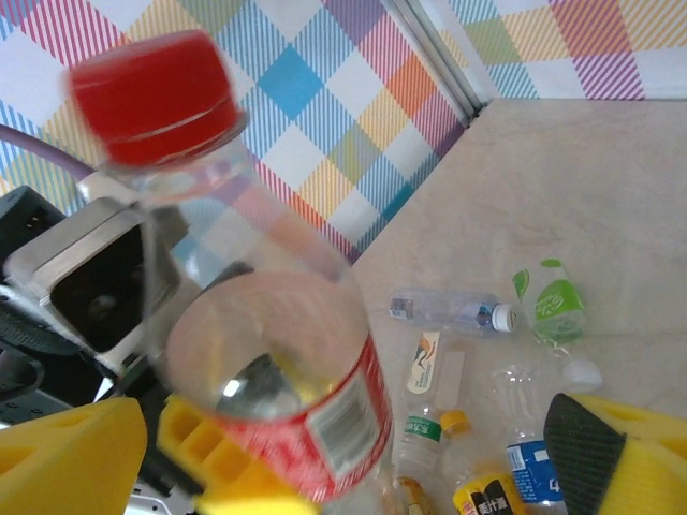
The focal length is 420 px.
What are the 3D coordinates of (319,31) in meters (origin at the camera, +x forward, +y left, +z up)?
(0.702, 0.032, 0.381)

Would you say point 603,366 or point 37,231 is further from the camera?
point 603,366

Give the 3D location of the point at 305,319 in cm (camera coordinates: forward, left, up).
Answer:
(10.4, 0.8, -1.5)

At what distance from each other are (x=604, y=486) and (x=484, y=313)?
477 mm

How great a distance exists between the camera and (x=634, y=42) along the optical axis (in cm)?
52.5

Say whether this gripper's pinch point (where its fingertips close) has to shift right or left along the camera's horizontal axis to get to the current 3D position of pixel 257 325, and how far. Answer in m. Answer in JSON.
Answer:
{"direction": "left", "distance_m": 0.021}

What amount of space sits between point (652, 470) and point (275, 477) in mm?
101

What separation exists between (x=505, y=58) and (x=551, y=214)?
12.07 inches

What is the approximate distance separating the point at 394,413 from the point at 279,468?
466 mm

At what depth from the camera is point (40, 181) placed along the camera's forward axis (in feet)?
1.923

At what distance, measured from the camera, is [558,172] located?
607mm

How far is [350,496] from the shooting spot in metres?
0.134

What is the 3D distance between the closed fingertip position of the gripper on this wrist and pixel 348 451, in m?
0.035

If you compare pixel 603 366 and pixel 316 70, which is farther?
pixel 316 70

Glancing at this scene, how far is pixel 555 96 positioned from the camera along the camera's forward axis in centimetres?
69.4

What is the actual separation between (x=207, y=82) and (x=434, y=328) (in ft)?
1.822

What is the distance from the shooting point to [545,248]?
549 mm

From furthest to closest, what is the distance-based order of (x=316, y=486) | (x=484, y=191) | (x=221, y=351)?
1. (x=484, y=191)
2. (x=316, y=486)
3. (x=221, y=351)

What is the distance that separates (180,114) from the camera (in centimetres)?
7.7

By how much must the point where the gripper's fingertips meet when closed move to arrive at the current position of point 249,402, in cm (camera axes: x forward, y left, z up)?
(1.2, 2.4, -0.1)

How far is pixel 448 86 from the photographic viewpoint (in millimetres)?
843

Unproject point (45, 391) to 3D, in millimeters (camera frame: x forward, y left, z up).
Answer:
(237, 167, -75)

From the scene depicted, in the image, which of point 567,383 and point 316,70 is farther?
point 316,70

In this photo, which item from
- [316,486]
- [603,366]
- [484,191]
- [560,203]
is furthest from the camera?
[484,191]

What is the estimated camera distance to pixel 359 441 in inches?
4.82

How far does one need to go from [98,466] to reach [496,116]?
0.837 m

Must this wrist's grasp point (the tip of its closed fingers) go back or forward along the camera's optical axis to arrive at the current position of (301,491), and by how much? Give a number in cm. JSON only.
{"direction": "forward", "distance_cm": 3.4}
